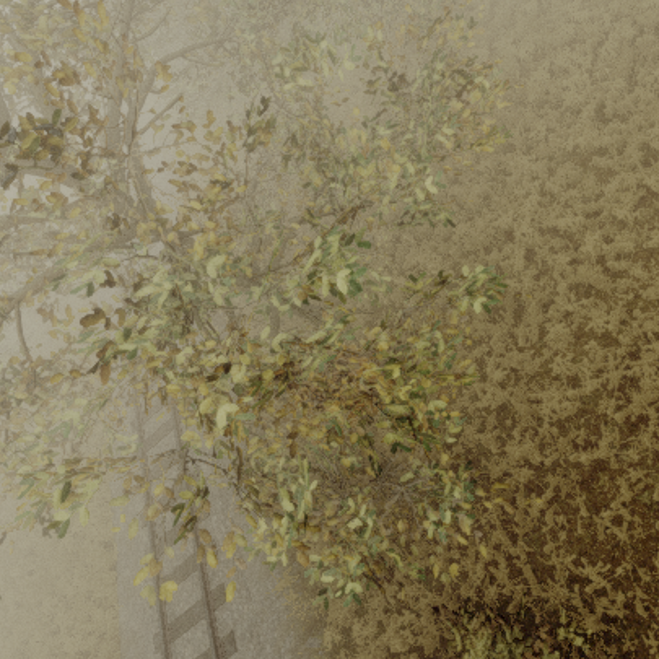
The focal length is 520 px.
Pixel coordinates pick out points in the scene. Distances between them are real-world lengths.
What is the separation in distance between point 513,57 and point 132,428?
16.6 metres

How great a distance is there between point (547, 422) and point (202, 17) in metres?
11.0

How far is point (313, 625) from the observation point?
1240 cm

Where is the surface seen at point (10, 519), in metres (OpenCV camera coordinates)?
(-11.70, 6.76, 21.22)

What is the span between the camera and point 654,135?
36.0 feet

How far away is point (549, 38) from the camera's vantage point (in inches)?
520

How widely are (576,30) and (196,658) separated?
59.9 feet

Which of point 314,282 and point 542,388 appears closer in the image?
point 314,282

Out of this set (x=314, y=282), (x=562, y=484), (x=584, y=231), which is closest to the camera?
(x=314, y=282)

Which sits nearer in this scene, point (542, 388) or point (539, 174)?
point (542, 388)

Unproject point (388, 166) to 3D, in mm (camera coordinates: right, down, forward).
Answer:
(920, -2542, 7676)

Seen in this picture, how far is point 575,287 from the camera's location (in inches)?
441

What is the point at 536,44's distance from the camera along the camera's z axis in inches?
542

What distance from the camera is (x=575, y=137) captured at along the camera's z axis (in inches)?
461

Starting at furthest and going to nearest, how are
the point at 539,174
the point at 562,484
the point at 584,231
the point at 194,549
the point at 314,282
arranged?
the point at 194,549, the point at 539,174, the point at 584,231, the point at 562,484, the point at 314,282

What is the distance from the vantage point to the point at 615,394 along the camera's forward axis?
1001 cm

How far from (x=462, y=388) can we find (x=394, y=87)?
6.71m

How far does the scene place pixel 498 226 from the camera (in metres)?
12.8

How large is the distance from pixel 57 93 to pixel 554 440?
10.2 metres

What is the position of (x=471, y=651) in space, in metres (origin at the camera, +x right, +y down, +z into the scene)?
(2.08, 4.53, 8.16)

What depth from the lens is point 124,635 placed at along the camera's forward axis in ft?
50.8

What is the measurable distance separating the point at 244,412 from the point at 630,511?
7590 mm

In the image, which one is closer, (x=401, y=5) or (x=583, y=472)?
(x=583, y=472)
